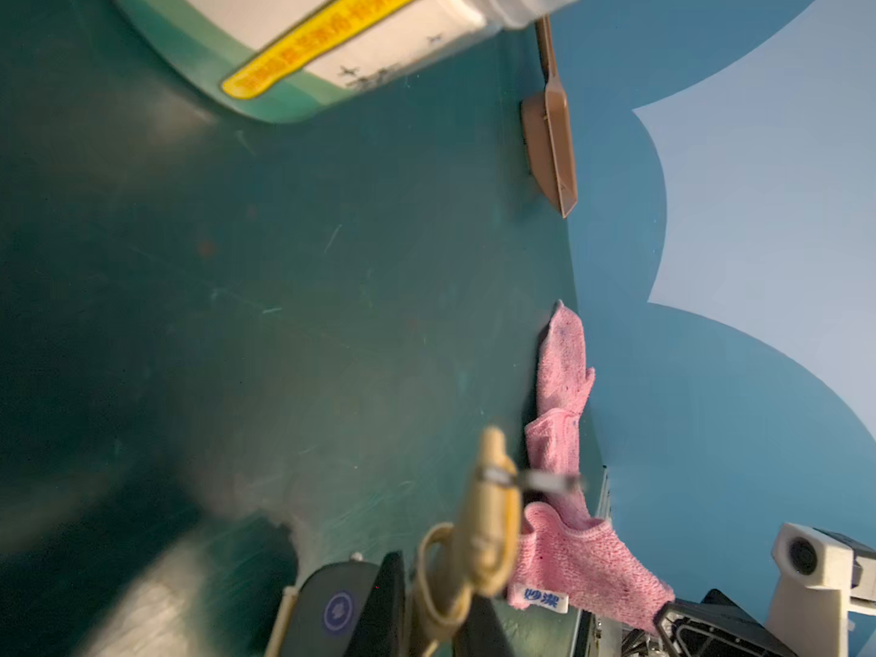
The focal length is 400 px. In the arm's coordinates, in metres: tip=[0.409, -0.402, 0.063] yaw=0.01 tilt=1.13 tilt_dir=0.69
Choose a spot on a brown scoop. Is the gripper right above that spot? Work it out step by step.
Brown scoop: pixel (547, 107)
Where the gripper would land: (286, 522)
Error right in the image ≈ 0.210 m
Error up in the image ≈ 0.239 m
Image right, in the arm's axes = (cos(yaw), sin(yaw)) = (cos(0.01), sin(0.01)) = (1.000, 0.010)
Image up, in the arm's axes = (-sin(yaw), cos(yaw)) = (-0.010, 1.000)
Move = error right * image right + error up * image up = 0.210 * (1.000, 0.010) + 0.239 * (-0.010, 1.000) = (0.208, 0.241) m
Target = tip + move = (0.409, -0.402) + (0.208, 0.241) = (0.617, -0.161) m
Length of the move = sqrt(0.208^2 + 0.241^2) = 0.318 m
Lined up (within 0.02 m)? 0.318 >= 0.02, so no
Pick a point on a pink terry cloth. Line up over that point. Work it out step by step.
Pink terry cloth: pixel (575, 560)
Where the gripper would land: (286, 522)
Error right in the image ≈ 0.208 m
Error up in the image ≈ -0.070 m
Image right, in the arm's axes = (cos(yaw), sin(yaw)) = (cos(0.01), sin(0.01)) = (1.000, 0.010)
Image up, in the arm's axes = (-sin(yaw), cos(yaw)) = (-0.010, 1.000)
Move = error right * image right + error up * image up = 0.208 * (1.000, 0.010) + (-0.070) * (-0.010, 1.000) = (0.209, -0.068) m
Target = tip + move = (0.409, -0.402) + (0.209, -0.068) = (0.618, -0.470) m
Length of the move = sqrt(0.209^2 + (-0.068)^2) = 0.220 m
Already lined up (within 0.02 m)? 0.220 >= 0.02, so no
